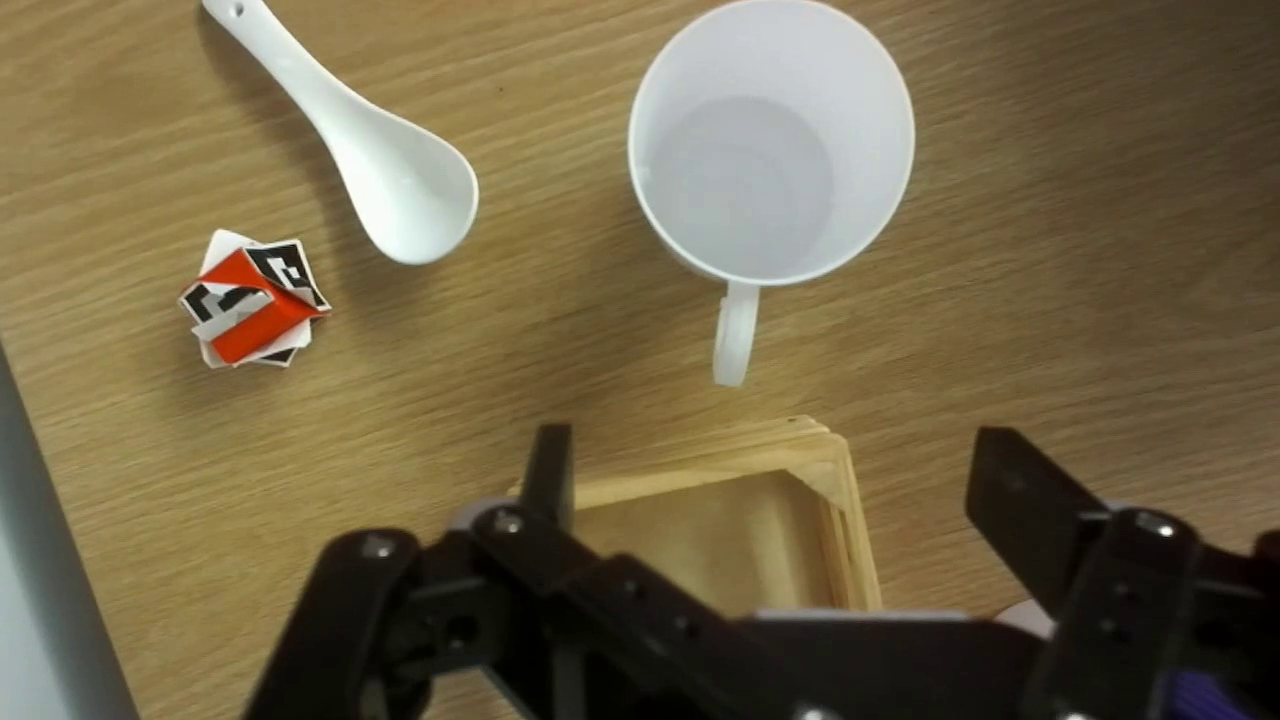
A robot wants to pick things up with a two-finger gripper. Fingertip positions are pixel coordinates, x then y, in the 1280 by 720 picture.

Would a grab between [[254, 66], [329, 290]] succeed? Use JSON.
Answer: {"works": false, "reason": "finger_hits_object"}

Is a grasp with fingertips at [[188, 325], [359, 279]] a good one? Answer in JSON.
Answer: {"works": true}

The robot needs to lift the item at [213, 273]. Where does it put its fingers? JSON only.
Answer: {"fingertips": [[270, 203], [272, 393]]}

